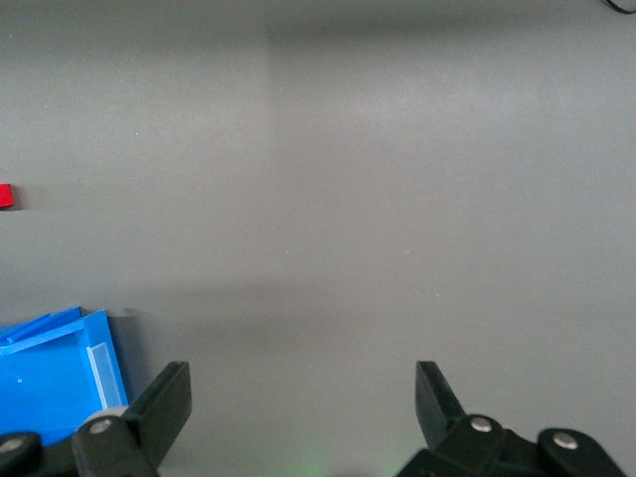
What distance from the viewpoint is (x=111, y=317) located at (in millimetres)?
649

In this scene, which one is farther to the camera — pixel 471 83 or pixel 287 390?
pixel 287 390

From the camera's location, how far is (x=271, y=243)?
0.610m

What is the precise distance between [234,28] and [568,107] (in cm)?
49.5

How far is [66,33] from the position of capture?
1.859ft

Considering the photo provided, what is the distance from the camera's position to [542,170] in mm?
565

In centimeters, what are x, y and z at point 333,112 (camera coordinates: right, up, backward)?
(1.9, 18.8, -56.8)

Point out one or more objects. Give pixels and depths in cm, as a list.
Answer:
- blue bin (50,369): 64.5 cm
- red cube (5,195): 61.2 cm

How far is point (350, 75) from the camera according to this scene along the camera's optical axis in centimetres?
55.6

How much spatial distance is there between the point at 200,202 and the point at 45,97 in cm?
28.5

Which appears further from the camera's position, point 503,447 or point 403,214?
point 403,214

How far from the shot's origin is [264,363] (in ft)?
2.126

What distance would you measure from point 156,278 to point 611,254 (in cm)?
71.8

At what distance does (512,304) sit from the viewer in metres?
0.605

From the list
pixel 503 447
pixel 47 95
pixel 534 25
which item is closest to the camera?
pixel 503 447

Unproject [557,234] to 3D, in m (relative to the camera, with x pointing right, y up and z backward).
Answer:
(0.361, 0.009, -0.581)

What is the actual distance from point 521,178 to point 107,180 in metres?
0.637

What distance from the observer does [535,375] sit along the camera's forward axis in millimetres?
624
